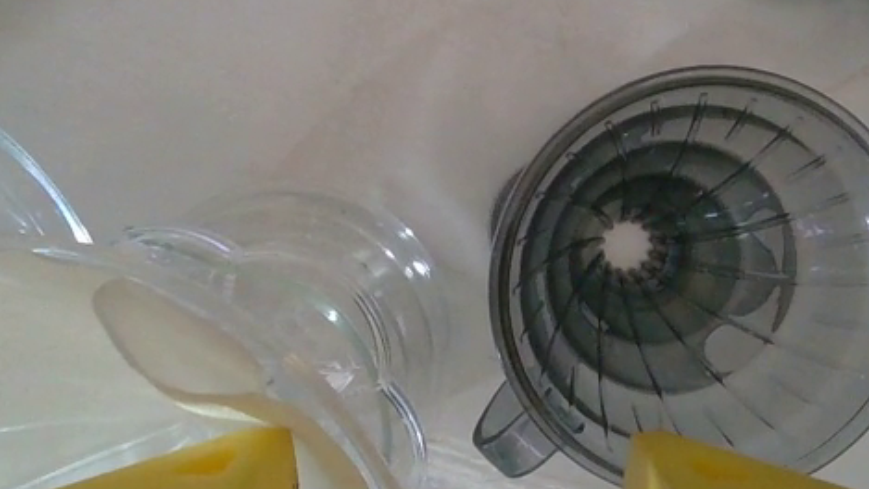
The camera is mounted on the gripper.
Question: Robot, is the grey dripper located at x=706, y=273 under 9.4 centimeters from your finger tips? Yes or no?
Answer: No.

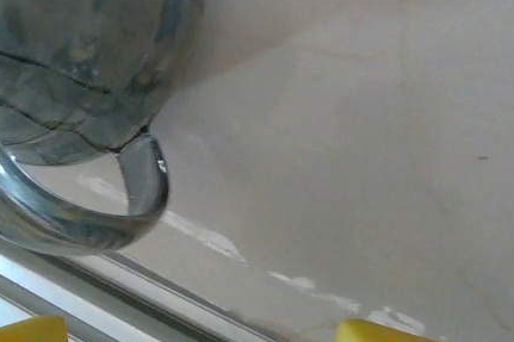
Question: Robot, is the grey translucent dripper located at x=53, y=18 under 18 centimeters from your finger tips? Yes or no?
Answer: Yes.

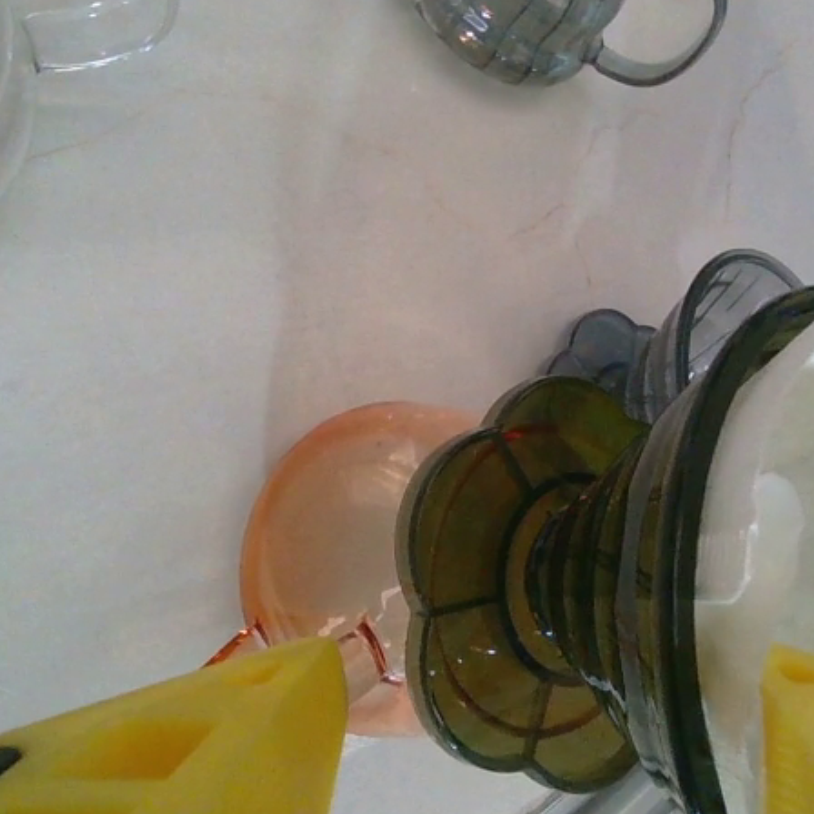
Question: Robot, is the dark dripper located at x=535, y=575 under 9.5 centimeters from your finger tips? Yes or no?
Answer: Yes.

